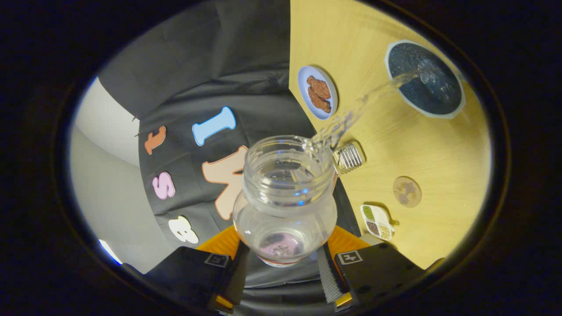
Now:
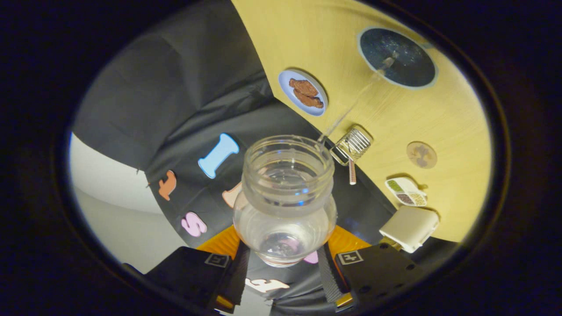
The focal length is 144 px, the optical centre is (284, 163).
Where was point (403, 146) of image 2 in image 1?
[392, 177]
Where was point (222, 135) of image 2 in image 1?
[225, 108]
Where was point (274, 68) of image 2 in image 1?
[299, 61]
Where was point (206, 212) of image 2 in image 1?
[180, 177]
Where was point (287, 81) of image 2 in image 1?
[306, 77]
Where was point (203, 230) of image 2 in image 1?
[171, 194]
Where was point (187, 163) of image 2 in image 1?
[182, 124]
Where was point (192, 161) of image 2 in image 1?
[188, 124]
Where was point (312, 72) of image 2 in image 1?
[333, 75]
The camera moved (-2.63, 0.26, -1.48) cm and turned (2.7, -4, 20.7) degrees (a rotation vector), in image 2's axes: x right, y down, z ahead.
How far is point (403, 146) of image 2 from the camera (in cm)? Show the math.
In image 1: (392, 177)
Lens distortion: too large to triangulate
Depth ~ 27.0 cm
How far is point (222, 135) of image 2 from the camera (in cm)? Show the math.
In image 1: (225, 108)
Lens distortion: too large to triangulate
Depth ~ 83.4 cm
